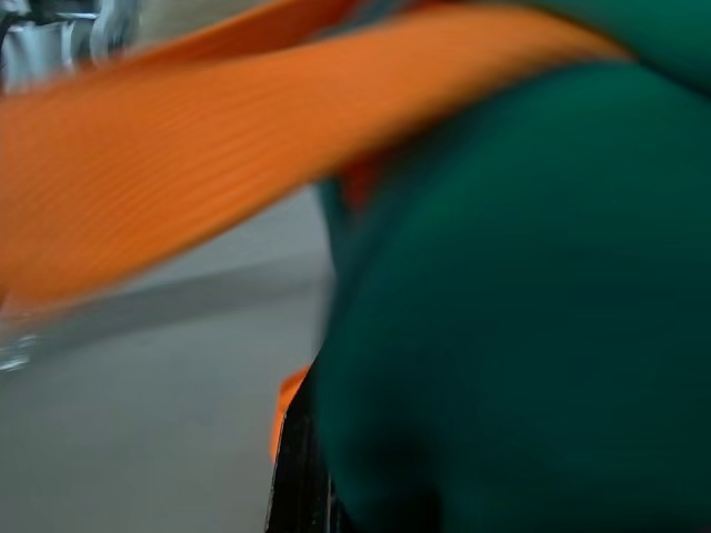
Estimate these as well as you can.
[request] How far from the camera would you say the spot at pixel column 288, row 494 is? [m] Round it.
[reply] Roughly 0.06 m
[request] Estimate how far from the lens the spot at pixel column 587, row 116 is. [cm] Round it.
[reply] Roughly 6 cm
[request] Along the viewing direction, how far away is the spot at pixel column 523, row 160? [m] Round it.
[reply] Roughly 0.06 m
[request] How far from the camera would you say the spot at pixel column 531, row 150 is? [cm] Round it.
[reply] Roughly 6 cm
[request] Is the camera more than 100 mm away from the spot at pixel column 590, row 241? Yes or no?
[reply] No
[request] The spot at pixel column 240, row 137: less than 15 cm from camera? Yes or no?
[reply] Yes
